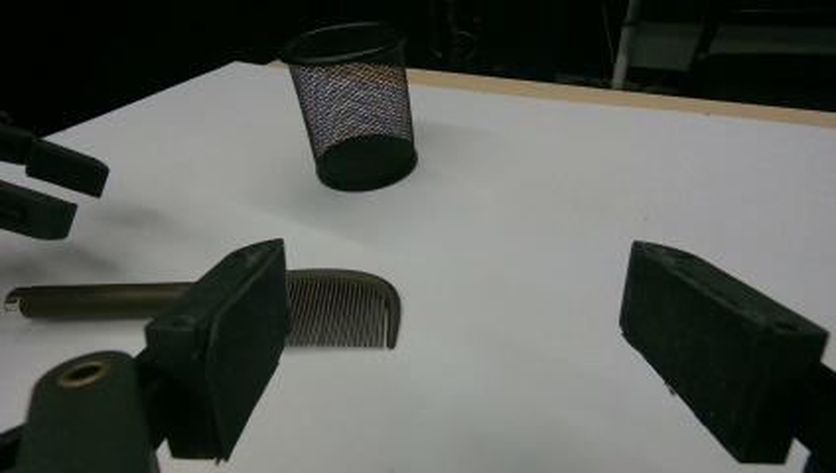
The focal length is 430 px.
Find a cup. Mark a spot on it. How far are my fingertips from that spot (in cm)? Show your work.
Where the fingertips would meet: at (450, 260), depth ≈ 11.2 cm
Cup: at (344, 58), depth ≈ 25.8 cm
Forward = object depth - fingertip depth = 25.8 - 11.2 = 14.6 cm
Right of the fingertips ≈ -5.3 cm
Down from the fingertips ≈ -11.4 cm
Total distance = √(forward² + right² + down²) = √(14.6² + (-5.3)² + (-11.4)²) = 19.3 cm
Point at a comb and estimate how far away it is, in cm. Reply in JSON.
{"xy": [344, 300], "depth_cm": 23.5}
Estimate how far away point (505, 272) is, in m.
0.243
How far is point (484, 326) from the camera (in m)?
0.216
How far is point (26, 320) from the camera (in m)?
0.251
